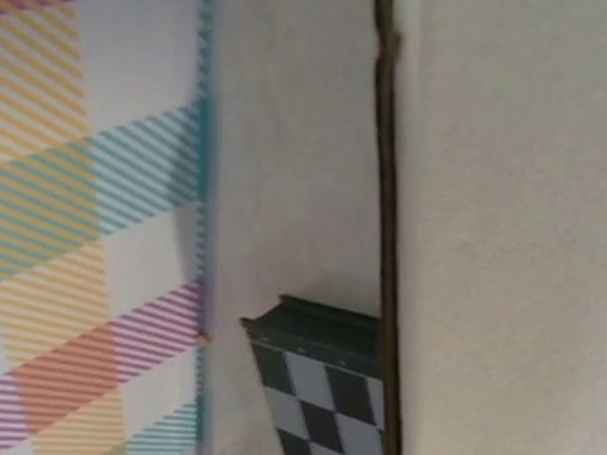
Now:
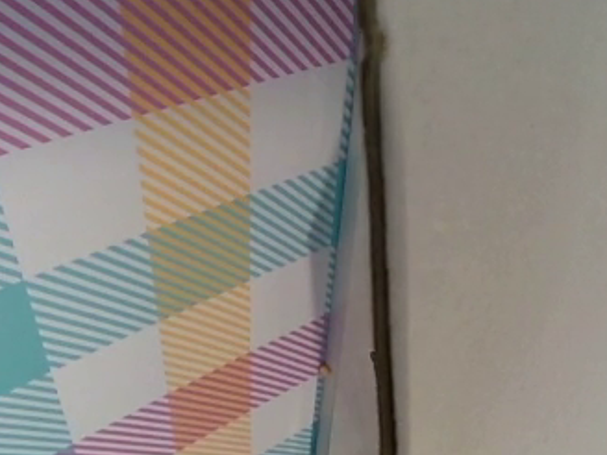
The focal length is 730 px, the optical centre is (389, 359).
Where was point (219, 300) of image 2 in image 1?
[63, 261]
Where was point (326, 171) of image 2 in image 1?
[183, 112]
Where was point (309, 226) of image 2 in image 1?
[169, 176]
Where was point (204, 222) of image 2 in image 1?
[32, 169]
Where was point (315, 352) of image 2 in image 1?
[190, 320]
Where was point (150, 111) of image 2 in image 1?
out of view
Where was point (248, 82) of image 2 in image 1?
out of view
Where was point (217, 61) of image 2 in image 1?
out of view
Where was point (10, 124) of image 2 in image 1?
out of view
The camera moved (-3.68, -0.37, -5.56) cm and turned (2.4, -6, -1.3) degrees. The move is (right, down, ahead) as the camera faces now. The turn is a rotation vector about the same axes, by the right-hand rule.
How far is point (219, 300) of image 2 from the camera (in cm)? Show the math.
In image 1: (63, 261)
Lens distortion: small
Without the rotation = (63, 261) rotated by (-2.4, 6, 1.3) degrees = (154, 289)
Disparity in x = 154 − 219 = -65 px
Pixels from centre = 154 − 389 = -235 px
Depth = (focal length × move right − pixels from centre × move ahead) ÷ disparity = (730 × (-3.68) − (-235) × (-5.56)) ÷ (-65) = (-2686.4 − 1306.6) ÷ (-65) = -3993 ÷ (-65) = 61.4 cm
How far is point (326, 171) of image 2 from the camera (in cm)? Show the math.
In image 1: (183, 112)
Lens distortion: small
Without the rotation = (183, 112) rotated by (-2.4, 6, 1.3) degrees = (271, 147)
Disparity in x = 271 − 326 = -55 px
Pixels from centre = 271 − 389 = -118 px
Depth = (focal length × move right − pixels from centre × move ahead) ÷ disparity = (730 × (-3.68) − (-118) × (-5.56)) ÷ (-55) = (-2686.4 − 656.08) ÷ (-55) = -3342.48 ÷ (-55) = 60.8 cm
